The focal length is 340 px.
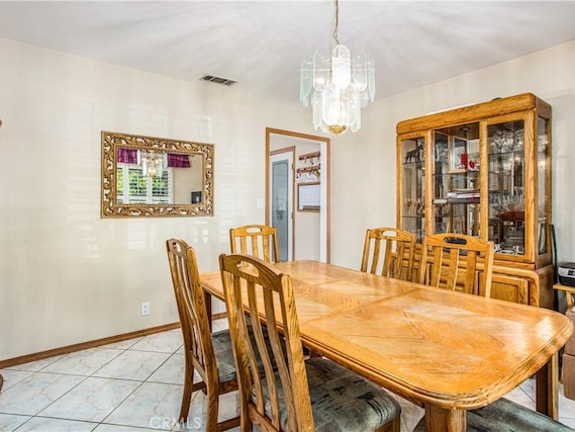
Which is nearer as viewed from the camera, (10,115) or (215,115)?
(10,115)

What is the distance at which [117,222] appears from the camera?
2960mm

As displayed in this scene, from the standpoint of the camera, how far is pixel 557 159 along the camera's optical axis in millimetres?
2664

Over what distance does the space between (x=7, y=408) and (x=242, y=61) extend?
2873mm

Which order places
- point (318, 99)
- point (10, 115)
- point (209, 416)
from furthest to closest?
point (10, 115), point (318, 99), point (209, 416)

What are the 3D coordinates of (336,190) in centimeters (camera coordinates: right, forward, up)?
(62, 443, 33)

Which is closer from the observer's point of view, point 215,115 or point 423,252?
point 423,252

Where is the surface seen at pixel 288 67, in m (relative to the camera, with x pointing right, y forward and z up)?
(0.01, 2.98, 1.29)

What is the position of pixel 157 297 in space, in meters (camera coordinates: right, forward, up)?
(-1.22, 3.18, -0.76)

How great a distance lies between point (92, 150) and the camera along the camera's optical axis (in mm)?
2821

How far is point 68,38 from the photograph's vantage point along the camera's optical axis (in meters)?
2.47

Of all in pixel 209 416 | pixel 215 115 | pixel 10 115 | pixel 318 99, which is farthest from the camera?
pixel 215 115

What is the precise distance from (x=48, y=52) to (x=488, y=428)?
11.5 ft

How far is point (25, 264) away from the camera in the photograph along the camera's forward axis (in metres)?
2.56

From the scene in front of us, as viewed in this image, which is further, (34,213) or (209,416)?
(34,213)

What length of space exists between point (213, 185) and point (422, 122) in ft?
6.74

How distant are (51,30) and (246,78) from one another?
5.01 ft

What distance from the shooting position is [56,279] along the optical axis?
2.69 meters

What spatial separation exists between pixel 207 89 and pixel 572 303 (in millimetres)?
3437

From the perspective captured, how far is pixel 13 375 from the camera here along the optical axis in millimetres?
2377

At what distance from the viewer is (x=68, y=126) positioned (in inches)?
107

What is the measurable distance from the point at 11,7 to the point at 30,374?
7.95 feet

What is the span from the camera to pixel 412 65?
2987 mm
